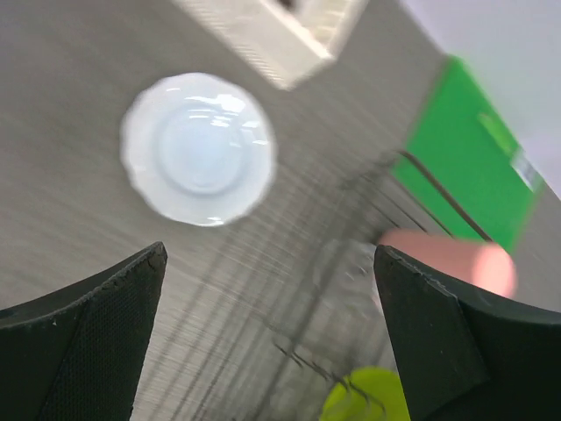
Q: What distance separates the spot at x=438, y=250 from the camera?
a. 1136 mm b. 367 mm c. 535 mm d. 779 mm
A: b.
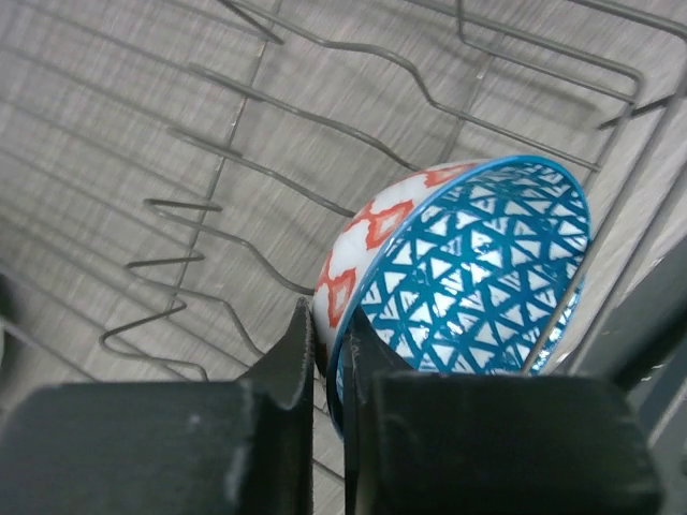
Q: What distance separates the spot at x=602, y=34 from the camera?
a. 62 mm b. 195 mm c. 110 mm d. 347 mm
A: b.
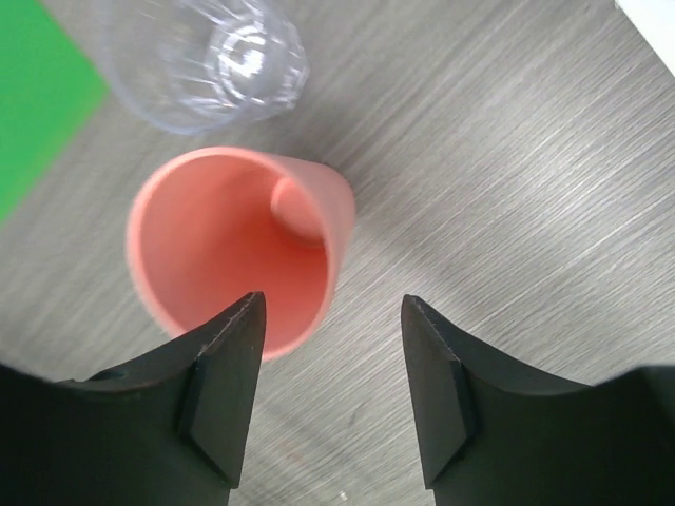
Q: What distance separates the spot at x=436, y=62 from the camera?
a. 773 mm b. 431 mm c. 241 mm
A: c.
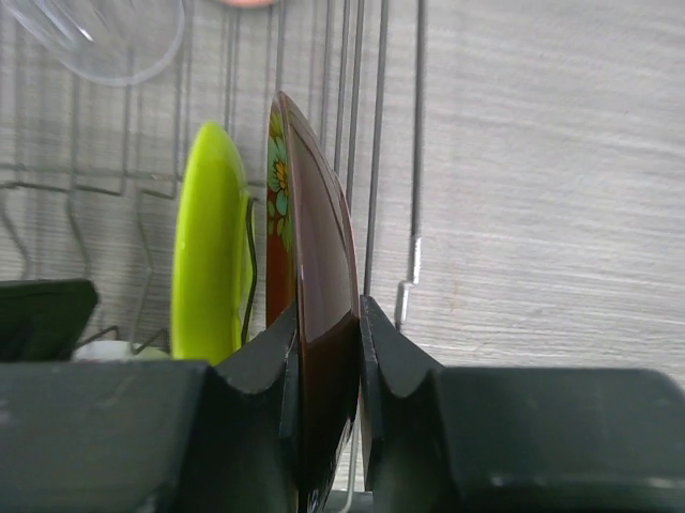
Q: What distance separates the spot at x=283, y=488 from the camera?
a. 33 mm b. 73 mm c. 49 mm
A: b.
